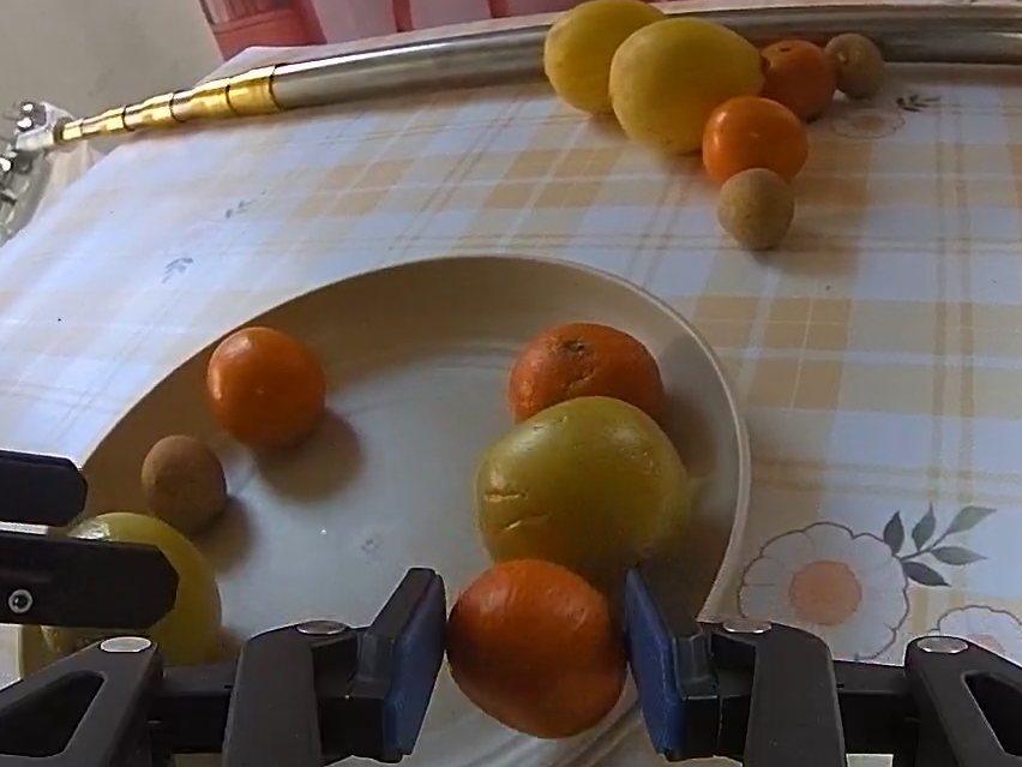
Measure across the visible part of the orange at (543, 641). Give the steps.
Physical span: about 2.4 cm
Edges: (487, 715), (588, 584)
Span in the image = sqrt((588 - 487)^2 + (715 - 584)^2) = 165 px
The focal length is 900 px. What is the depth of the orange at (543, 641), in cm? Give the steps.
Depth = focal length * physical span / span in the image = 900 * 2.4 / 165 = 13.1 cm
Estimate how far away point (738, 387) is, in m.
0.251
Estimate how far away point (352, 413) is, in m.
0.275
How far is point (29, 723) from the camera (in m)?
0.073
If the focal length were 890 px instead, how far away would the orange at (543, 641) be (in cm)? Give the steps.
Depth = focal length * physical span / span in the image = 890 * 2.4 / 165 = 12.9 cm
